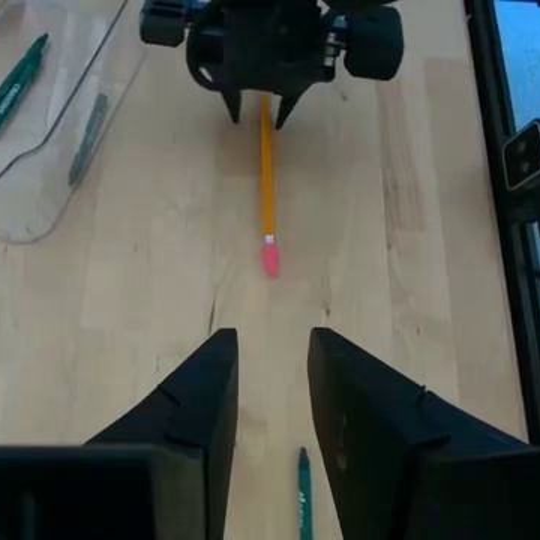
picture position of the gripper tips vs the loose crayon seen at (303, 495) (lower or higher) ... higher
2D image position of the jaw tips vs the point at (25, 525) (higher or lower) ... higher
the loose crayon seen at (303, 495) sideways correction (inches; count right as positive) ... +1.6
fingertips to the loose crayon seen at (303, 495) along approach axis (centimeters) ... 16.2
